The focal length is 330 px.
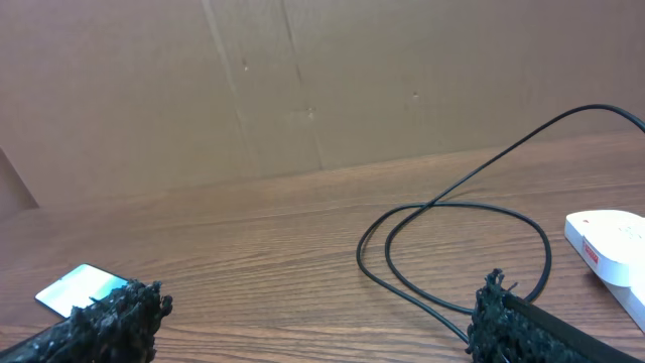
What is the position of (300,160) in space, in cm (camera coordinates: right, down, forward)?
(-3.8, -3.9, 66.5)

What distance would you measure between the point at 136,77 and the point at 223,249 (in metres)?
0.43

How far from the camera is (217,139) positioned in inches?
26.99

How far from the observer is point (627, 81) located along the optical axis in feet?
1.61

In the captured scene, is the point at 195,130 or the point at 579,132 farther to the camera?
the point at 195,130

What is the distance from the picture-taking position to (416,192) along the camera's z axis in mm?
494

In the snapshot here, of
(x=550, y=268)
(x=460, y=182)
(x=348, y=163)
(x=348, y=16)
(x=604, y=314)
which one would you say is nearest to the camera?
(x=604, y=314)

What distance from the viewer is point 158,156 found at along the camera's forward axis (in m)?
0.73

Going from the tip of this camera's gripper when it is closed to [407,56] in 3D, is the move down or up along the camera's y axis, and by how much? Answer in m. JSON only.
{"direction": "up", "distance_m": 0.239}

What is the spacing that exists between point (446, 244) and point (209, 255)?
0.33 m

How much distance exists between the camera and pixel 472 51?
1.696 feet

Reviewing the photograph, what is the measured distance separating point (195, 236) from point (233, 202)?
10.8cm

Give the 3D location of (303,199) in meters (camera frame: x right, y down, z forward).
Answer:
(-0.027, 0.032, 0.562)

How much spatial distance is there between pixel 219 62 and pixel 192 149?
0.20 m

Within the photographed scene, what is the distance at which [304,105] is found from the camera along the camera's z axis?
614 mm

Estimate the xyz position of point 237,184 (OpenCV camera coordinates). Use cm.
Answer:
(-17.4, 0.8, 69.7)

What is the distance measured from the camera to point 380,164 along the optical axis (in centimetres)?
61.6

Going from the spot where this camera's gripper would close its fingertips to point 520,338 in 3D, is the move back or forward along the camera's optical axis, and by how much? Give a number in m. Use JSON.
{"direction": "back", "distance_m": 0.020}

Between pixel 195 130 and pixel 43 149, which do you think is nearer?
pixel 195 130

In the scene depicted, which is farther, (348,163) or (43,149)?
(43,149)

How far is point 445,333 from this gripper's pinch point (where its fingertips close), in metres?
0.23

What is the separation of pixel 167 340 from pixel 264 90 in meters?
0.44

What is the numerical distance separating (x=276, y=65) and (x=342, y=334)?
1.528 ft

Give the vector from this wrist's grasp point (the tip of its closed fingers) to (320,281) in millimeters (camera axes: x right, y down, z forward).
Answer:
(2, 80, 276)

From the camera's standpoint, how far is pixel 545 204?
1.306 feet

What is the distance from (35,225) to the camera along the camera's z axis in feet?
2.55

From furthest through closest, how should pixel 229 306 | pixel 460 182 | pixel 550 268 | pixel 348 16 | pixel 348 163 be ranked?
pixel 348 163, pixel 348 16, pixel 460 182, pixel 229 306, pixel 550 268
